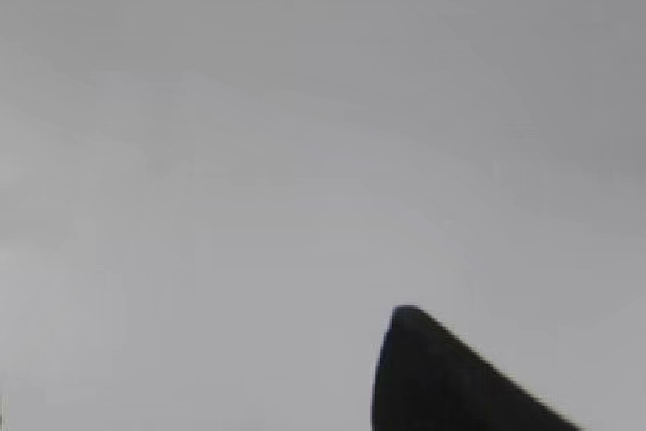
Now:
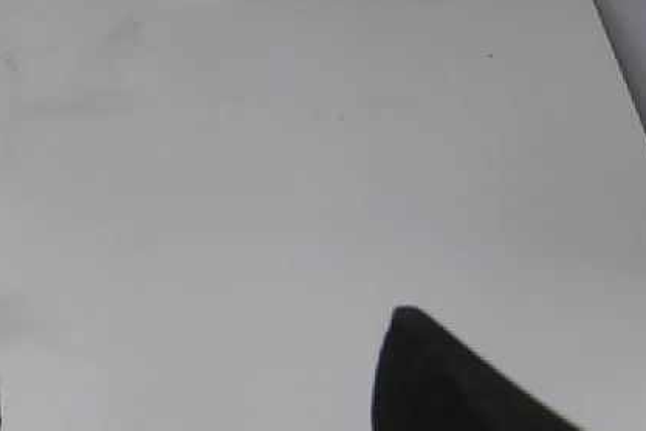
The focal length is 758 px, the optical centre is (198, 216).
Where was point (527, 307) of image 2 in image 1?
[529, 216]
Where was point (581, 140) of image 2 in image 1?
[621, 16]
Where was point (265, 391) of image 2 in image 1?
[256, 300]
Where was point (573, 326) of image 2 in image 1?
[572, 237]
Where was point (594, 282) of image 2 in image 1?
[601, 189]
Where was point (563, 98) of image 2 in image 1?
out of view
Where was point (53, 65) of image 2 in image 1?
out of view
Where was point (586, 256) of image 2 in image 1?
[599, 159]
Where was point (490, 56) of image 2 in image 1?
out of view
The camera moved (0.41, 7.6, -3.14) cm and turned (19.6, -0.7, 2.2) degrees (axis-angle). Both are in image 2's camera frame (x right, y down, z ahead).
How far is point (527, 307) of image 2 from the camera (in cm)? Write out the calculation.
Same point in image 1: (529, 216)
Lens distortion: small
Without the rotation = (529, 216) rotated by (-19.6, 0.7, -2.2) degrees = (565, 472)
Parallax in y = 472 − 307 = 165 px
Pixels from centre = 472 − 216 = 256 px
Depth = (focal length × move down − pixels from centre × move ahead) ÷ parallax = (758 × 7.6 − 256 × (-3.14)) ÷ 165 = (5760.8 − (-803.84)) ÷ 165 = 6564.64 ÷ 165 = 39.8 cm
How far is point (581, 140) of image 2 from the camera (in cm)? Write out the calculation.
Same point in image 1: (621, 16)
Lens distortion: small
Without the rotation = (621, 16) rotated by (-19.6, 0.7, -2.2) degrees = (616, 264)
Parallax in y = 264 − 140 = 124 px
Pixels from centre = 264 − 216 = 48 px
Depth = (focal length × move down − pixels from centre × move ahead) ÷ parallax = (758 × 7.6 − 48 × (-3.14)) ÷ 124 = (5760.8 − (-150.72)) ÷ 124 = 5911.52 ÷ 124 = 47.7 cm
